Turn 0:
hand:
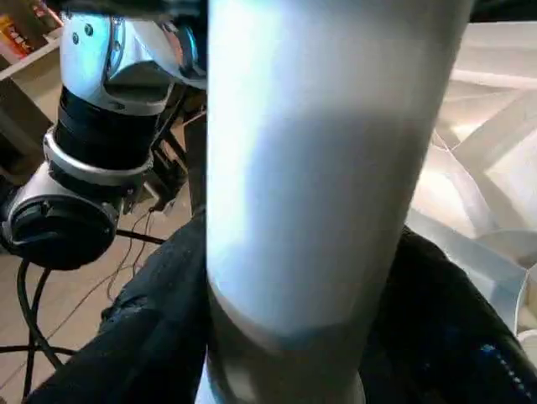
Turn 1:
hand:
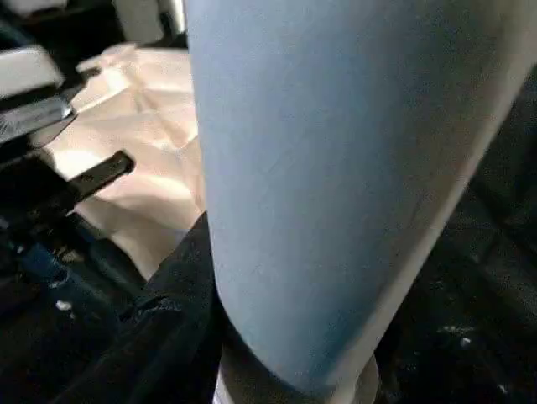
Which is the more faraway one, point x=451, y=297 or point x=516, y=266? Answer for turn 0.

point x=516, y=266

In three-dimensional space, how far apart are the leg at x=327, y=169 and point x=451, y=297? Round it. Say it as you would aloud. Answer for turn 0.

four centimetres

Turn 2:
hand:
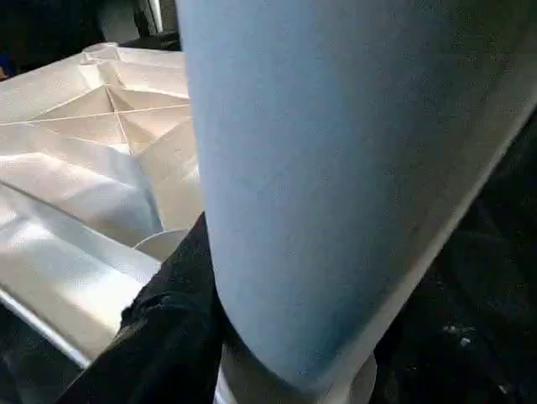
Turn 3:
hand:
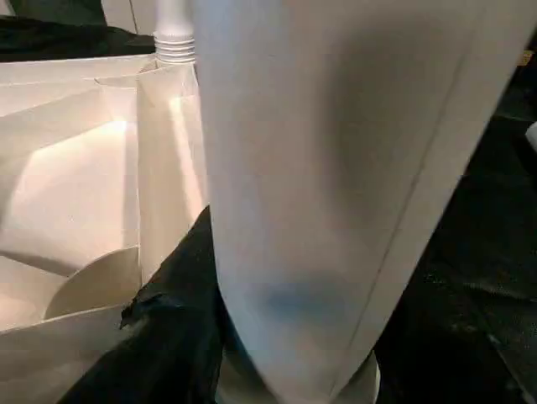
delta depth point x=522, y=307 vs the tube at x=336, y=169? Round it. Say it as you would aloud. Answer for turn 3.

twelve centimetres

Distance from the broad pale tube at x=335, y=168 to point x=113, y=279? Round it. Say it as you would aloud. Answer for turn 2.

twenty-two centimetres

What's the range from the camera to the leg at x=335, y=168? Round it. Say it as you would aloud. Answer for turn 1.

four centimetres

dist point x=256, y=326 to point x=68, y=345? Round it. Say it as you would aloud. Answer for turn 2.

seventeen centimetres

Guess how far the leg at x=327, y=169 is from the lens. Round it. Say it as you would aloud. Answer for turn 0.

five centimetres

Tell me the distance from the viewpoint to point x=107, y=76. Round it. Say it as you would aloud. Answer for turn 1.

forty-nine centimetres

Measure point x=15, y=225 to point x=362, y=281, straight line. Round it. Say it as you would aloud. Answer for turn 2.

thirty-two centimetres

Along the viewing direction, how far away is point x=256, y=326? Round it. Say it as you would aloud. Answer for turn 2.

seven centimetres

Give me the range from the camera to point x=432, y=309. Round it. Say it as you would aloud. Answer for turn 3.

six centimetres

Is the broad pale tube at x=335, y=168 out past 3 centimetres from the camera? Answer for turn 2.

yep

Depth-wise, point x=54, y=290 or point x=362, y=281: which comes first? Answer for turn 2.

point x=362, y=281

